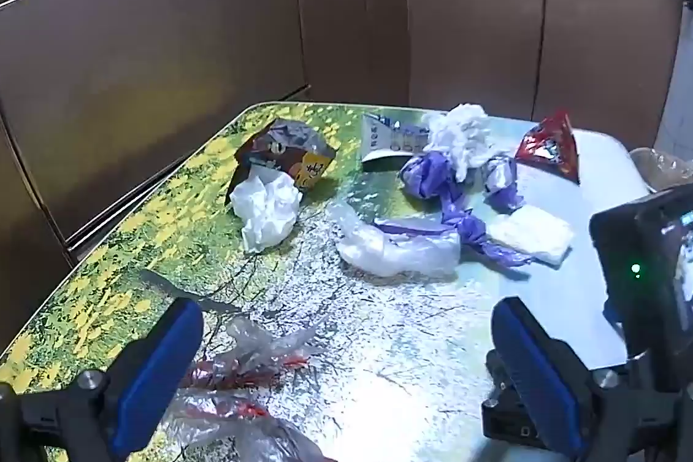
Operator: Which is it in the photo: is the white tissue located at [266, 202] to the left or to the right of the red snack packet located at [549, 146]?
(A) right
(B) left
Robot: (B)
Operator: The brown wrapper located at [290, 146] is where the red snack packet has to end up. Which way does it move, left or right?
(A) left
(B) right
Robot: (A)
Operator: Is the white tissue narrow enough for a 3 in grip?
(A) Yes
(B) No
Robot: (A)
